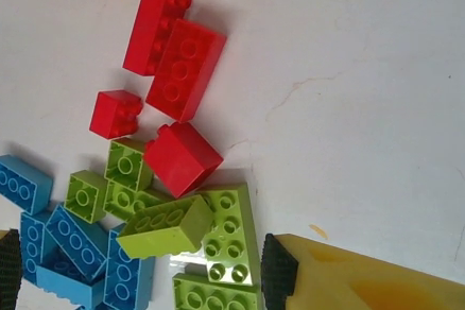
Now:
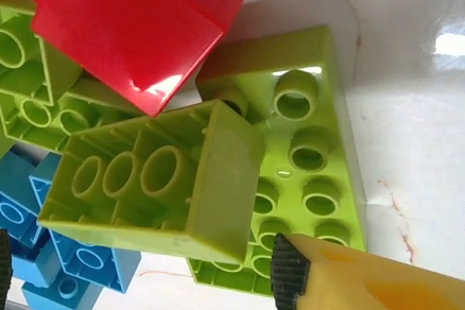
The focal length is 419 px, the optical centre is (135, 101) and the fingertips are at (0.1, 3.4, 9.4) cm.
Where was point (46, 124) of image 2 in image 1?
[125, 207]
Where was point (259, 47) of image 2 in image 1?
[220, 185]
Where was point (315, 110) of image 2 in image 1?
[232, 208]
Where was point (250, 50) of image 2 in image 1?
[217, 186]
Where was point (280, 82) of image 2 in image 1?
[222, 194]
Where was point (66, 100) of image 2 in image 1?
[139, 194]
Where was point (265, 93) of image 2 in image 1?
[217, 199]
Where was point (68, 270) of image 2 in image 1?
[106, 300]
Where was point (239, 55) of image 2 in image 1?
[212, 187]
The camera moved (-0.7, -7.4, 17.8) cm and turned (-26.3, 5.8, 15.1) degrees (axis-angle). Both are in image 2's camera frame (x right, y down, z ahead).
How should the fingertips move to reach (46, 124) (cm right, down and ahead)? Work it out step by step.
In image 1: (125, 207)
Lens distortion: small
With the camera's turn undone = (125, 207) rotated by (26.3, -5.8, -15.1) degrees = (85, 18)
Disparity in y = 18 − 124 = -106 px
Pixels from centre = 18 − 101 = -83 px
Depth = (focal length × move down − pixels from centre × move ahead) / disparity = (419 × (-7.4) − (-83) × 17.8) / (-106) = (-3100.6 − (-1477.4)) / (-106) = -1623.2 / (-106) = 15.3 cm
Right of the camera = (x − centre x) × depth / focal length = (46 − 135) × 15.3 / 419 = -3.2 cm
Down from the camera = (y − centre y) × depth / focal length = (124 − 101) × 15.3 / 419 = 0.8 cm
From the fingertips = (right, down, depth) − fingertips = (-3.2, 0.8, 15.3) − (0.1, 3.4, 9.4) = (-3.3, -2.6, 5.9) cm
Between the fingers? no
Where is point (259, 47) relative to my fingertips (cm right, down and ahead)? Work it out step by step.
In image 1: (220, 185)
Lens distortion: small
With the camera's turn undone = (220, 185) rotated by (26.3, -5.8, -15.1) degrees = (171, -29)
Disparity in x = 171 − 259 = -88 px
Pixels from centre = 171 − 135 = 36 px
Depth = (focal length × move right − pixels from centre × move ahead) / disparity = (419 × (-0.7) − 36 × 17.8) / (-88) = (-293.3 − 640.8) / (-88) = -934.1 / (-88) = 10.6 cm
Right of the camera = (x − centre x) × depth / focal length = (259 − 135) × 10.6 / 419 = 3.1 cm
Down from the camera = (y − centre y) × depth / focal length = (47 − 101) × 10.6 / 419 = -1.4 cm
From the fingertips = (right, down, depth) − fingertips = (3.1, -1.4, 10.6) − (0.1, 3.4, 9.4) = (3.0, -4.8, 1.2) cm
Between the fingers? no
